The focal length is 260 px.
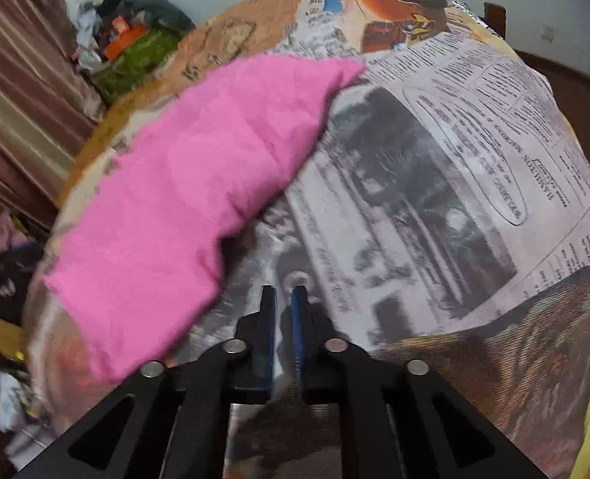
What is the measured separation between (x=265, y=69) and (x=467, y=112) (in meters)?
0.194

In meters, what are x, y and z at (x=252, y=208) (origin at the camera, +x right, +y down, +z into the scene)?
(-0.029, -0.021, 0.175)

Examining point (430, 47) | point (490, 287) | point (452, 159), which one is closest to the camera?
point (490, 287)

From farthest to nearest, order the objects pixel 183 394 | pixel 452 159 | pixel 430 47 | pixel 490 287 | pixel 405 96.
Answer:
pixel 430 47, pixel 405 96, pixel 452 159, pixel 490 287, pixel 183 394

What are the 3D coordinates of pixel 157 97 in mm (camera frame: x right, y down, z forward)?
(-334, -348, 514)

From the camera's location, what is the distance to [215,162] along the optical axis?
186 millimetres

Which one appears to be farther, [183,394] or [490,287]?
[490,287]

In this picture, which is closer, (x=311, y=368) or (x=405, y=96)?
(x=311, y=368)

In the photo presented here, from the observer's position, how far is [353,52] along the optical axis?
23.0 cm

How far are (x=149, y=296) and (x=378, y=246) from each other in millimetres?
145

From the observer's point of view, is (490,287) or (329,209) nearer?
(490,287)

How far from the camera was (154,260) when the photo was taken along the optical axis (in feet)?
0.534

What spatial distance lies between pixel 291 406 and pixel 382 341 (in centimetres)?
5.5

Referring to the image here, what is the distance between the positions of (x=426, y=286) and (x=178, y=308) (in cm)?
14.3

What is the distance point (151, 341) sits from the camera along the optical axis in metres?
0.132

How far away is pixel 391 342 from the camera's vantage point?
121mm

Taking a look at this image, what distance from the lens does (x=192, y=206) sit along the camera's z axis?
0.571ft

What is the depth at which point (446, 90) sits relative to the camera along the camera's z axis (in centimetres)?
16.4

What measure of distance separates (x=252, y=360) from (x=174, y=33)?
1924 mm

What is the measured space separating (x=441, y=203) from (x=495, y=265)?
5.1cm

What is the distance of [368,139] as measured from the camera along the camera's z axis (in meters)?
0.177

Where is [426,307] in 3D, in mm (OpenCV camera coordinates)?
(71, 36, 126)

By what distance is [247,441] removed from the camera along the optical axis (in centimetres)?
9.7
